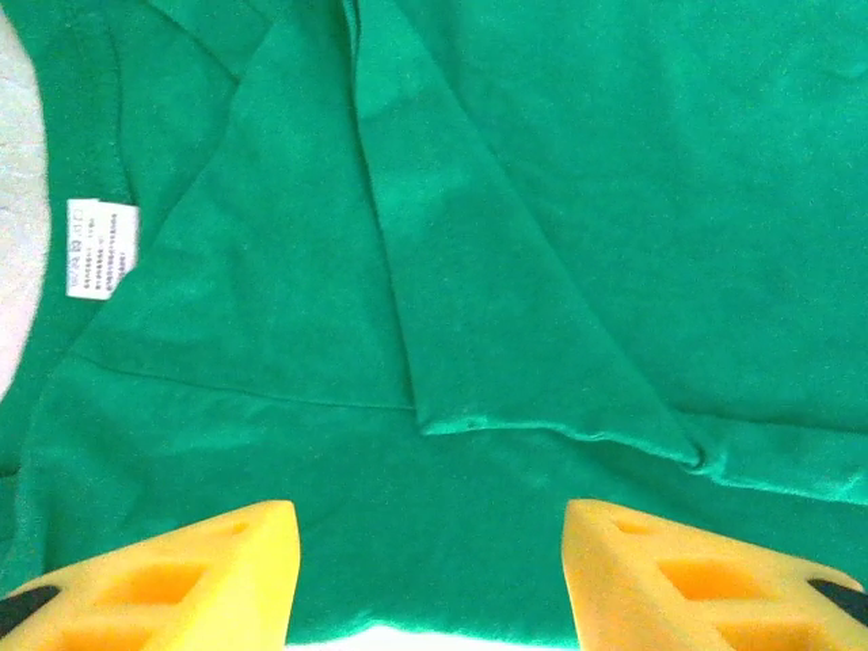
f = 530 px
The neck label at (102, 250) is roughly 2.2cm across.
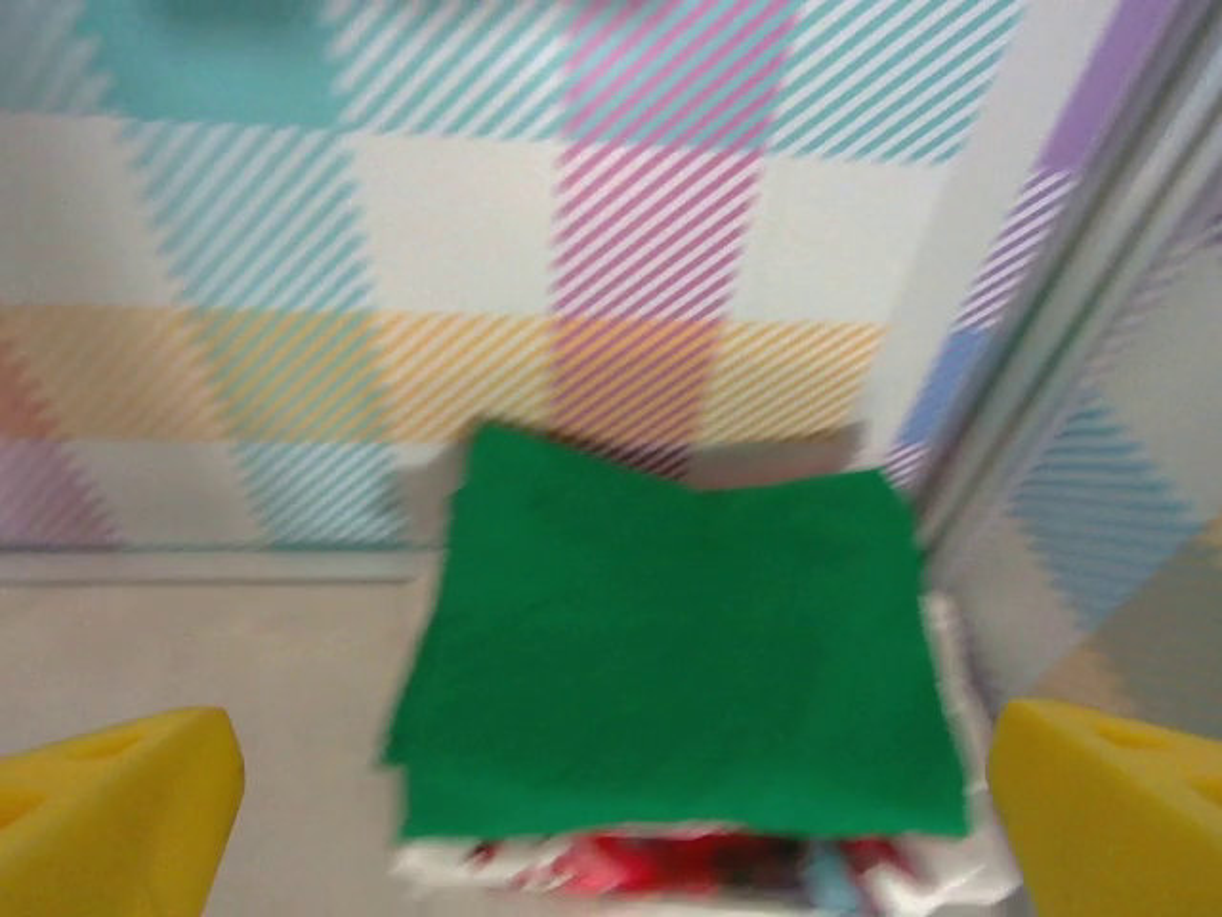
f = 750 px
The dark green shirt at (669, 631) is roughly 23.7cm across.
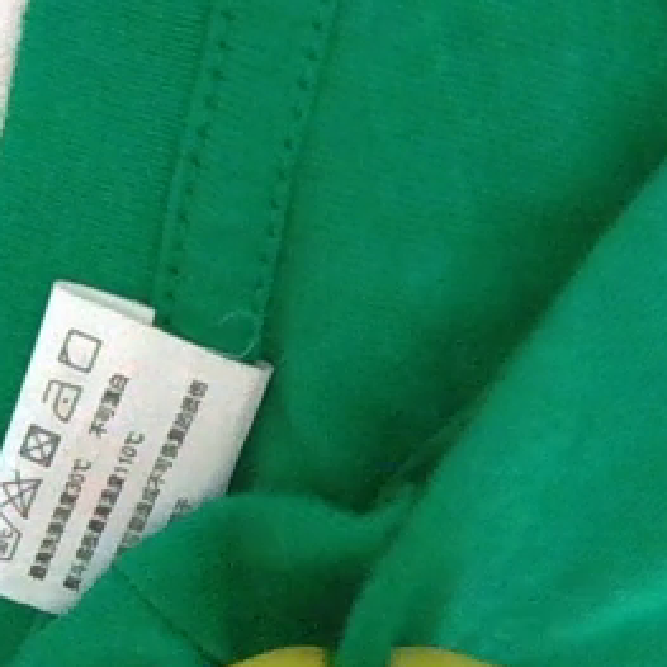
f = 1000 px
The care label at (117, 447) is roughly 1.9cm across.
